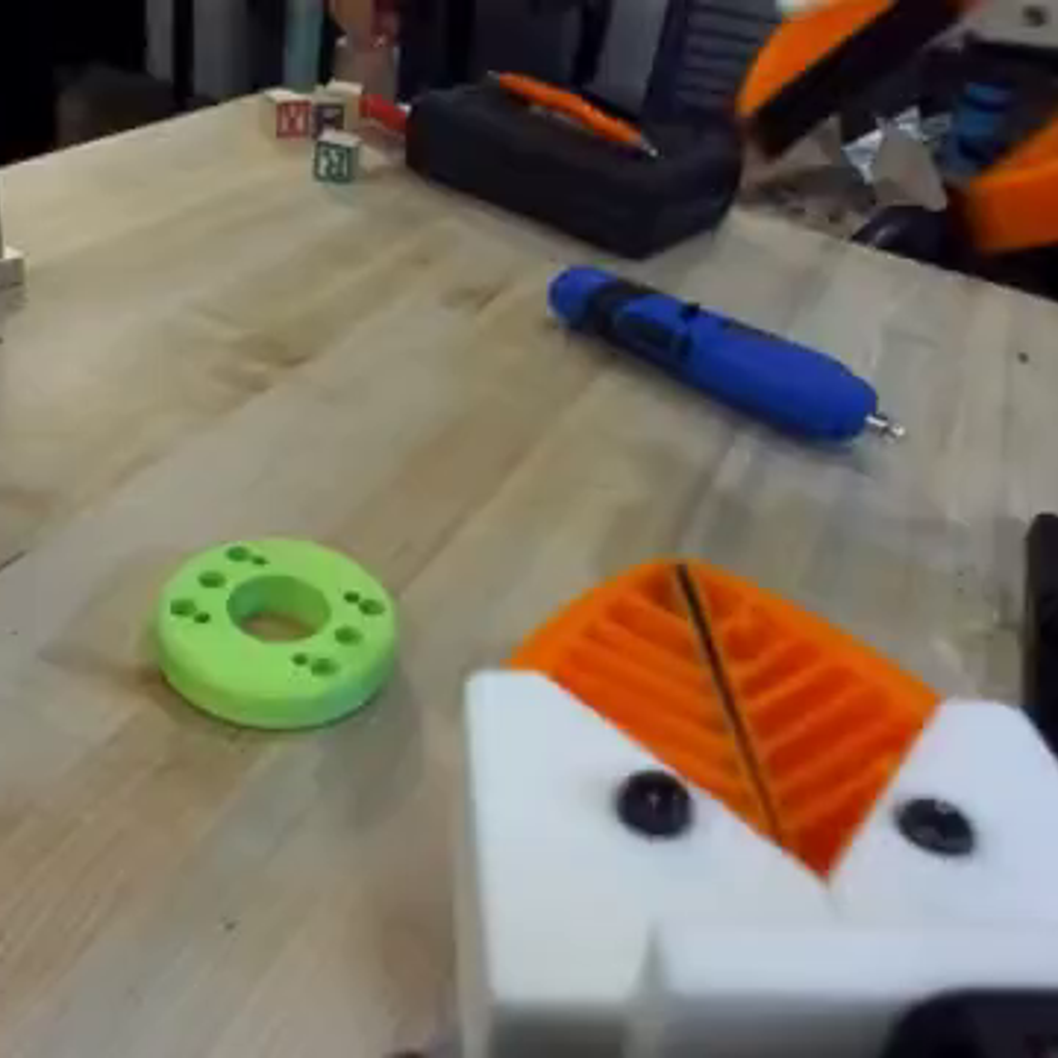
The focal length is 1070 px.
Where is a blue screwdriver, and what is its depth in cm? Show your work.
Location: (792, 386)
Endpoints: (554, 285), (900, 433)
Size in the image = sqrt((900 - 554)^2 + (433 - 285)^2) = 376 px
Actual size ≈ 22.6 cm
Distance from the camera = focal length * actual size / size in the image = 1070 * 22.6 / 376 = 64.3 cm
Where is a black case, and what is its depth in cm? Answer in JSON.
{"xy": [627, 201], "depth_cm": 77.4}
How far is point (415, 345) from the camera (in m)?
0.633
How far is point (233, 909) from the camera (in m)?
0.316
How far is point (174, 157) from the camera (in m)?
0.834
